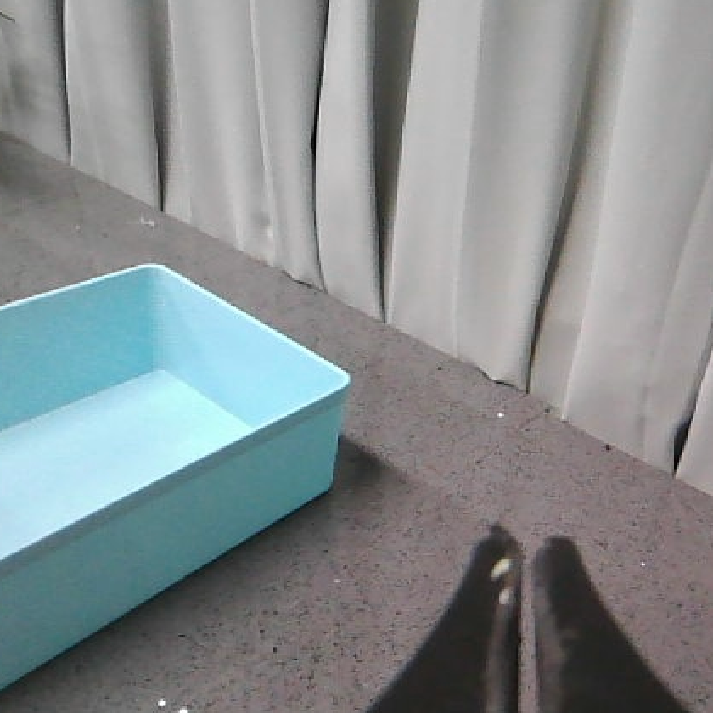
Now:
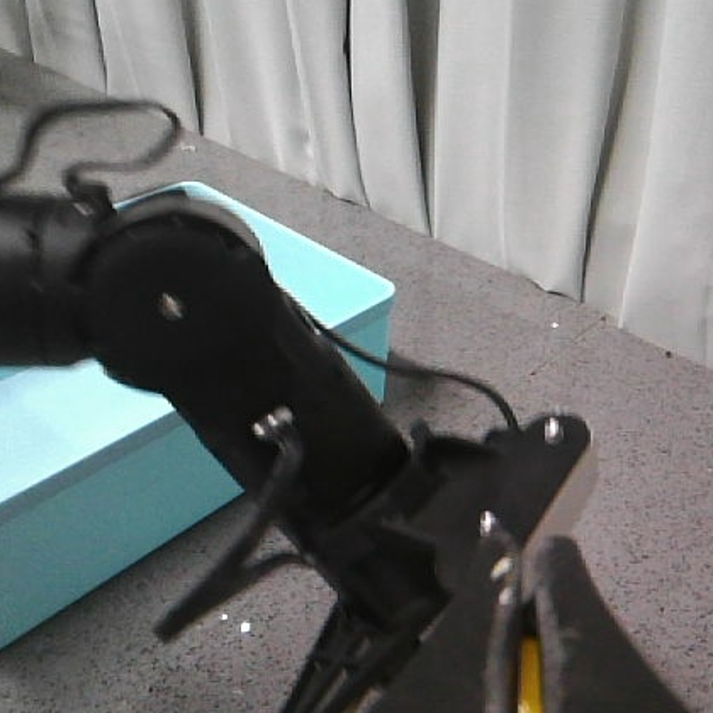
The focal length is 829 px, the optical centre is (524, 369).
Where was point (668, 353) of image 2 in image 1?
[607, 447]
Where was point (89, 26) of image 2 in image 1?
[57, 99]
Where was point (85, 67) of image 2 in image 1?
[50, 138]
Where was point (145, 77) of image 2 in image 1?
[109, 153]
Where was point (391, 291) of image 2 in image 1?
[346, 380]
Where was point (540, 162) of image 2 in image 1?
[493, 261]
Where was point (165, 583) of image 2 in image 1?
[103, 667]
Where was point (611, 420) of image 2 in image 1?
[552, 511]
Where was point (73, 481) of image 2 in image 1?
[22, 564]
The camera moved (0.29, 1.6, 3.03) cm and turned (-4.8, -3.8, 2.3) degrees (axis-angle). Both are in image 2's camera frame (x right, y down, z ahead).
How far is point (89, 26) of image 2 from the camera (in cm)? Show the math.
In image 1: (57, 99)
Lens distortion: small
Corrected for the turn = (57, 99) rotated by (4.8, 3.8, -2.3) degrees = (103, 49)
Parallax in y = 49 - 26 = 23 px
Pixels from centre = 49 - 369 = -320 px
Depth = (focal length * move down - pixels from centre * move ahead) / parallax = (829 * 1.6 - (-320) * 3.03) / 23 = (1326.4 - (-969.6)) / 23 = 2296 / 23 = 99.8 cm
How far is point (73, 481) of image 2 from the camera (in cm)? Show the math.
In image 1: (22, 564)
Lens distortion: small
Corrected for the turn = (22, 564) rotated by (4.8, 3.8, -2.3) degrees = (108, 504)
Parallax in x = 108 - 73 = 35 px
Pixels from centre = 108 - 524 = -416 px
Depth = (focal length * move right - pixels from centre * move ahead) / parallax = (829 * 0.29 - (-416) * 3.03) / 35 = (240.41 - (-1260.48)) / 35 = 1500.89 / 35 = 42.9 cm
